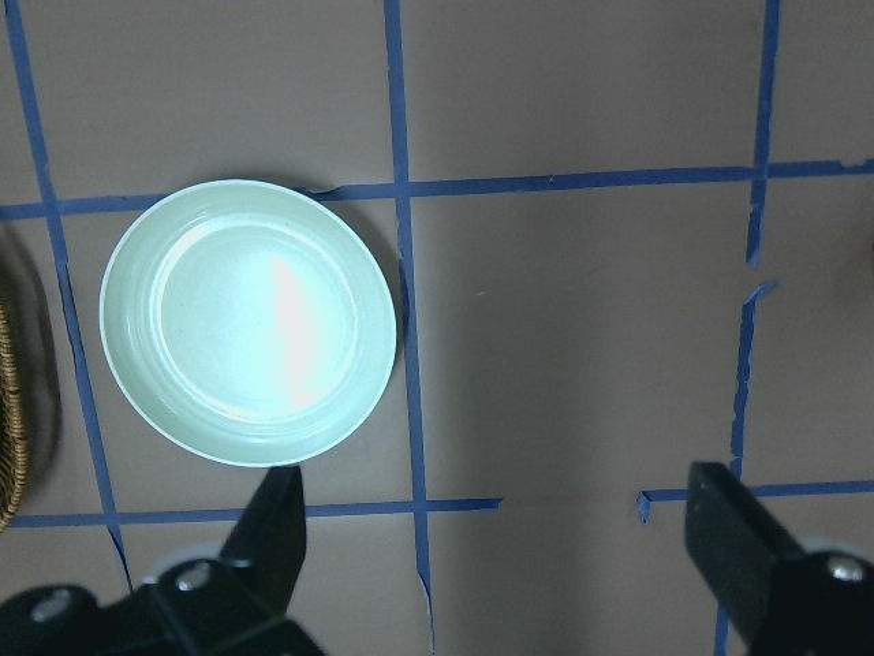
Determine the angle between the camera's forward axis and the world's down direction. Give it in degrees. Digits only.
15

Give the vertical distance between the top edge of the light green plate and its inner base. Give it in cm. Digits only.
1.8

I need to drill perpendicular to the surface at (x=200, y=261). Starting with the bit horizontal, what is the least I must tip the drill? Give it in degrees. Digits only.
86

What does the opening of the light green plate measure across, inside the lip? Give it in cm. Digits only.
18.7

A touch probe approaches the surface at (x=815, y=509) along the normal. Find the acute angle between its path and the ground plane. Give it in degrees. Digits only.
90

